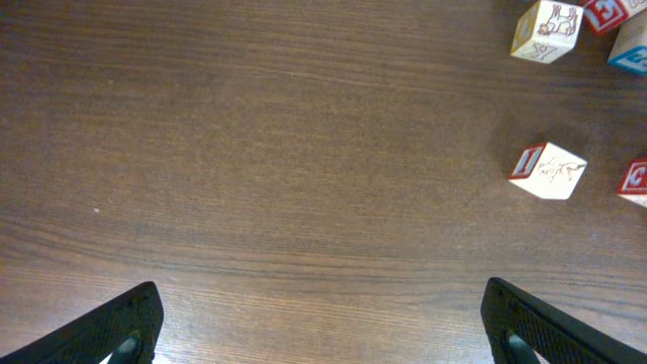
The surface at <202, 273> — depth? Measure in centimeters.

26 cm

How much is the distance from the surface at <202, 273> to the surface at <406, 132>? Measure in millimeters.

200 mm

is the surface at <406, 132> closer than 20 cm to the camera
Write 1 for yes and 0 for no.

0

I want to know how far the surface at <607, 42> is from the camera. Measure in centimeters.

26 cm

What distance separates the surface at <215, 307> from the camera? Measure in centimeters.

26 cm

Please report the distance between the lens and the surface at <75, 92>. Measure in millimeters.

276 mm

